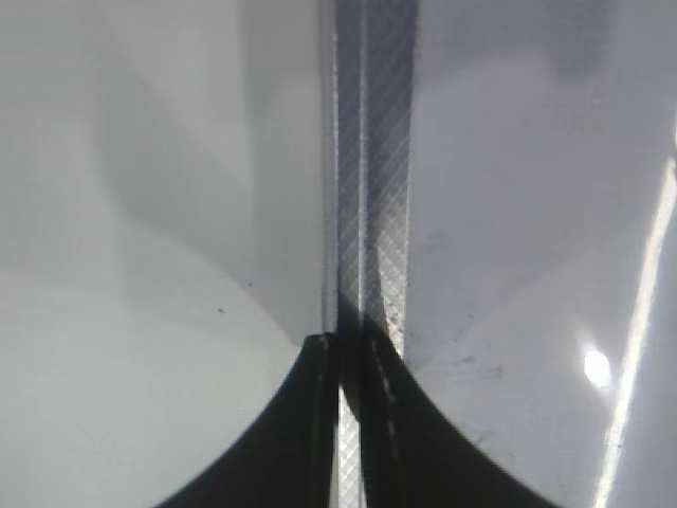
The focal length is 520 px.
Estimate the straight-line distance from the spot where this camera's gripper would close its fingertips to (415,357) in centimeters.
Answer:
1.8

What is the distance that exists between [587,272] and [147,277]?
0.104m

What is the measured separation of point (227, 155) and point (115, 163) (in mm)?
23

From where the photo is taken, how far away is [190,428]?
0.132 m

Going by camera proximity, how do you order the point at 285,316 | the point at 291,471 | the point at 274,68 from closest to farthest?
the point at 291,471 → the point at 274,68 → the point at 285,316

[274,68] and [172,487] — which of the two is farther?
[172,487]

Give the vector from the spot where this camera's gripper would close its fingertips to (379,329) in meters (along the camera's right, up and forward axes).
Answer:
(0.007, 0.014, -0.001)

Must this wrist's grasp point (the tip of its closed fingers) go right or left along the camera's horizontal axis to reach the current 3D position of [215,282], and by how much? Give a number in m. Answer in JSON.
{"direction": "left", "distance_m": 0.032}

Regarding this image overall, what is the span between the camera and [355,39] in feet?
0.331

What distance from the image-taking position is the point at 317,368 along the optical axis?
0.098 meters

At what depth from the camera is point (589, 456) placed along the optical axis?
0.480ft

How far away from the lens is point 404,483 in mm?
65

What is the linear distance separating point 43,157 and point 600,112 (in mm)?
117

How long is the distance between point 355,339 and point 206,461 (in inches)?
2.25

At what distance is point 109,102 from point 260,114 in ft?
0.099

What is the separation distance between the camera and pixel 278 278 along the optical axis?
124mm

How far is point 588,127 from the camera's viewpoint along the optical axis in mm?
114

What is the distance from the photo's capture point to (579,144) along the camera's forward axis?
0.115 metres

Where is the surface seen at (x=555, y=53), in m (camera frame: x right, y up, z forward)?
(0.044, 0.037, 0.107)

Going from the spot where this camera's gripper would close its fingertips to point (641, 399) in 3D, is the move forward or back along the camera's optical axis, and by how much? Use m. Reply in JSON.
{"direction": "forward", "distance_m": 0.022}

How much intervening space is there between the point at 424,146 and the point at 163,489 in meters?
0.112

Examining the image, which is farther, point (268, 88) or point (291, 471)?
point (268, 88)

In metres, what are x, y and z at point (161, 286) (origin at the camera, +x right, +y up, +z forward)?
(-0.041, -0.012, 0.121)

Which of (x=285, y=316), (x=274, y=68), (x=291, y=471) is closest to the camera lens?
(x=291, y=471)

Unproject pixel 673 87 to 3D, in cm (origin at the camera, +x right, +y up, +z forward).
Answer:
(7.2, 3.2, 11.2)

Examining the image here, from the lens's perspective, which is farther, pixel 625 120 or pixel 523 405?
pixel 523 405

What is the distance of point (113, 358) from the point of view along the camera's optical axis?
12.6cm
